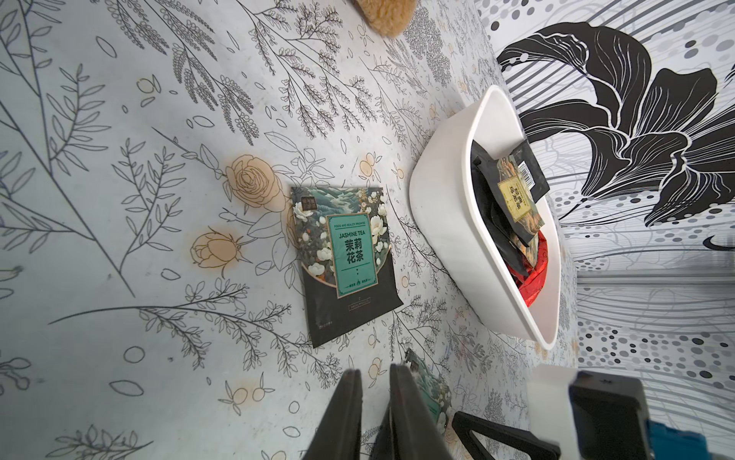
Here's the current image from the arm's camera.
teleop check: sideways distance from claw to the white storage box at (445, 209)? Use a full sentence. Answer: To line the gripper up with the white storage box, it needs to move 57 mm right.
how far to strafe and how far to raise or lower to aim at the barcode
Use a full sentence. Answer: To point right at the barcode, I need to shift 175 mm right and 12 mm up.
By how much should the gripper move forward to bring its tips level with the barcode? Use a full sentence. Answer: Depth-wise, along the approach, the barcode lies in front of the fingers by 230 mm.
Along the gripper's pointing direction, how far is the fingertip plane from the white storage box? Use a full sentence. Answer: For the fingertips to be even with the white storage box, the arm must advance 124 mm.
